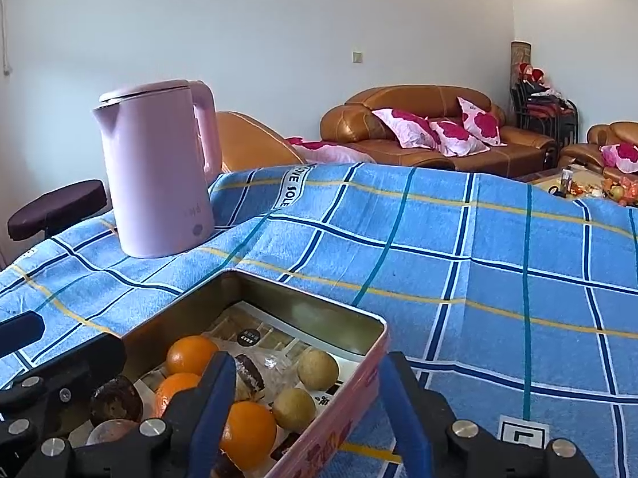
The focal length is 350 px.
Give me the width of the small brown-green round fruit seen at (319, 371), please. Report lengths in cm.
It's about 2.6 cm across.
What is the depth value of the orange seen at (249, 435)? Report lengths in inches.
Around 6.7 in.
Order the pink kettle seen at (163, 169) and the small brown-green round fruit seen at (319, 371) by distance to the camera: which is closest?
The closer one is the small brown-green round fruit.
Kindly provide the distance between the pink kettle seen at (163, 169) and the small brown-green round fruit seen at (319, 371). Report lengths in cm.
About 30.1 cm.
